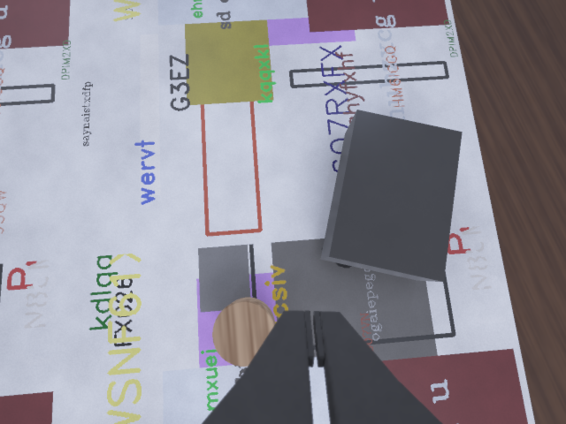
How far is the cylinder from the end effector fingertips?
(A) 122 mm
(B) 80 mm
(C) 185 mm
(D) 53 mm
B
Using the camera on my hand, how far up or down is the spot at pixel (299, 80) from where I point?
(A) up 53 mm
(B) down 53 mm
A
Which way should the end effector shift to line up with the block, left or right?
(A) right
(B) left
A
